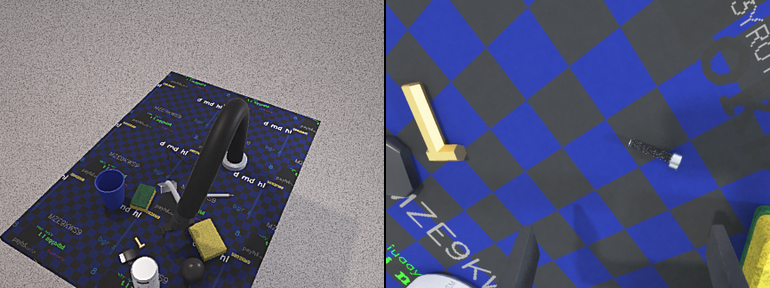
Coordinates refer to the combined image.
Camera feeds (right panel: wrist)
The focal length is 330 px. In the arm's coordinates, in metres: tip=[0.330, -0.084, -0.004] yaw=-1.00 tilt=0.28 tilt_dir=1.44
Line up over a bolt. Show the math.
Bolt: pixel (660, 154)
Where the gripper would land: (637, 197)
Offset right in the picture ≈ 0.010 m
Offset up in the picture ≈ 0.025 m
Picture right, in the arm's axes = (cos(yaw), sin(yaw)) = (cos(-1.00), sin(-1.00)) = (0.540, -0.841)
Picture up, in the arm's axes = (-sin(yaw), cos(yaw)) = (0.841, 0.540)
Move = offset right · picture right + offset up · picture up = 0.010 · (0.540, -0.841) + 0.025 · (0.841, 0.540) = (0.026, 0.005) m
New position = tip + move = (0.330, -0.084) + (0.026, 0.005) = (0.356, -0.079) m
Length of the move = √(0.026² + 0.005²) = 0.026 m
Lined up already (within 0.02 m)? 0.026 ≥ 0.02, so no
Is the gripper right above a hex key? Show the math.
Hex key: pixel (431, 126)
Where the gripper would land: (637, 197)
Offset right in the picture ≈ -0.095 m
Offset up in the picture ≈ 0.029 m
Picture right, in the arm's axes = (cos(yaw), sin(yaw)) = (cos(-1.00), sin(-1.00)) = (0.540, -0.841)
Picture up, in the arm's axes = (-sin(yaw), cos(yaw)) = (0.841, 0.540)
Move = offset right · picture right + offset up · picture up = -0.095 · (0.540, -0.841) + 0.029 · (0.841, 0.540) = (-0.027, 0.096) m
New position = tip + move = (0.330, -0.084) + (-0.027, 0.096) = (0.303, 0.012) m
Length of the move = √((-0.027)² + 0.096²) = 0.100 m
Lined up (within 0.02 m)? 0.100 ≥ 0.02, so no
